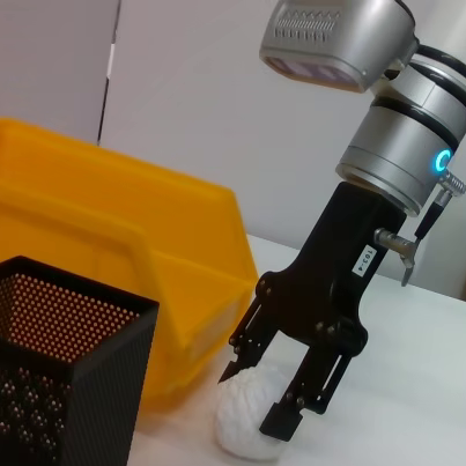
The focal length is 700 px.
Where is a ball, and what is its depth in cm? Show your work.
Position in the image: (246, 431)
Edge pixels: (249, 369), (251, 459)
Size in pixels = √((251 - 249)² + (459 - 369)²) = 90 px
True size ≈ 5.3 cm
Depth = focal length · true size / size in pixels = 700 · 5.3 / 90 = 41.2 cm
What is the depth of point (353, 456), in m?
0.449
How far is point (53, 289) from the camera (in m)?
0.329
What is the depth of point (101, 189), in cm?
51.5
